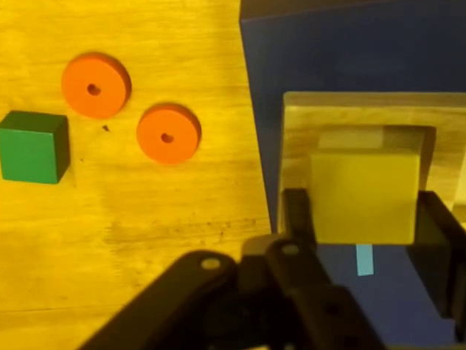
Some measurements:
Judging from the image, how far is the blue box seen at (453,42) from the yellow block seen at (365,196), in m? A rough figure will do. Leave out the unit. 0.06
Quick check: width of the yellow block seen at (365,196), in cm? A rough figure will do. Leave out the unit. 3
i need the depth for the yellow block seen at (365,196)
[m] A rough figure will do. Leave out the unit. 0.16
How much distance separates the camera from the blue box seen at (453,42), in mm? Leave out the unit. 177
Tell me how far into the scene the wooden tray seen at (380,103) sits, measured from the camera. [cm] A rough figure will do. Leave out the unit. 18
